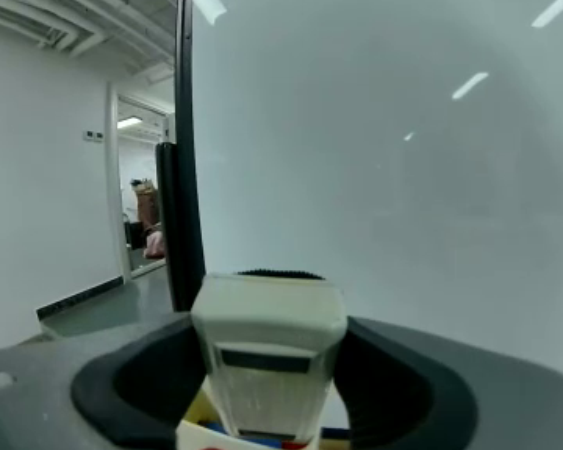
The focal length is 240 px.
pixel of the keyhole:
no keyhole visible
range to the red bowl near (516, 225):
not in frame
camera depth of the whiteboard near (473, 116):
5.8 inches
